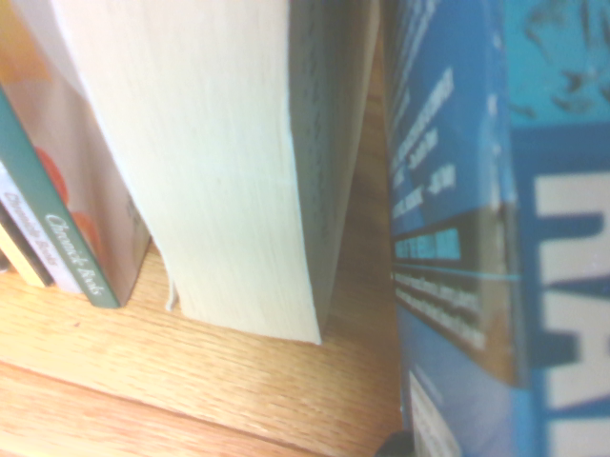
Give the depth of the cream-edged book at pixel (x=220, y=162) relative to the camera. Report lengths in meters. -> 0.109 meters.
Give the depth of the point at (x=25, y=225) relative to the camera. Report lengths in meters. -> 0.132 meters.
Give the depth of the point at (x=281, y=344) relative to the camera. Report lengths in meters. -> 0.161 meters.
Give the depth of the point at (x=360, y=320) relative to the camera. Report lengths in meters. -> 0.170 meters.
